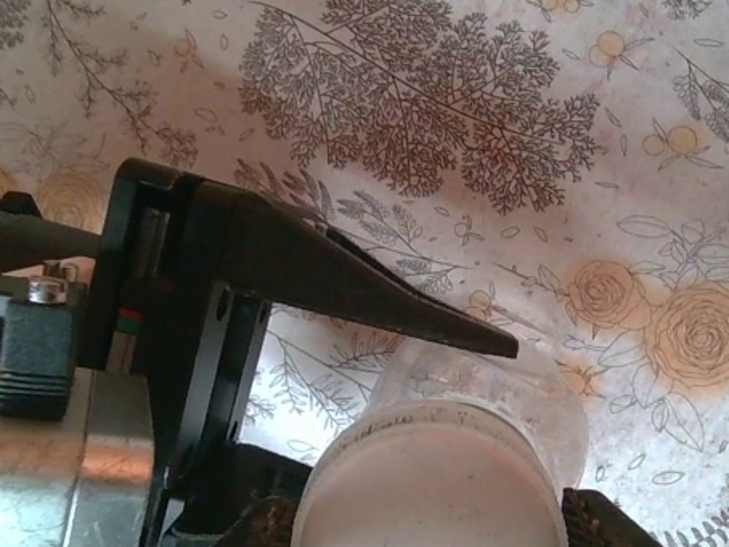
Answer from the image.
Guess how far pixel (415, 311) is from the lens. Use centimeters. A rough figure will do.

The camera is 15 cm from pixel (415, 311).

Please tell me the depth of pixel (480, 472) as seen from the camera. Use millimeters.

86 mm or so.

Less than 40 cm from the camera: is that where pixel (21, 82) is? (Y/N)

Y

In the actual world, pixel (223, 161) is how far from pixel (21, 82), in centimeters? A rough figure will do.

Around 11 cm.

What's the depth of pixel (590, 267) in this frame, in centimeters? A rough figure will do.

24 cm or so.

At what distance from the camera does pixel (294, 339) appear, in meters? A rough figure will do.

I'd estimate 0.27 m.

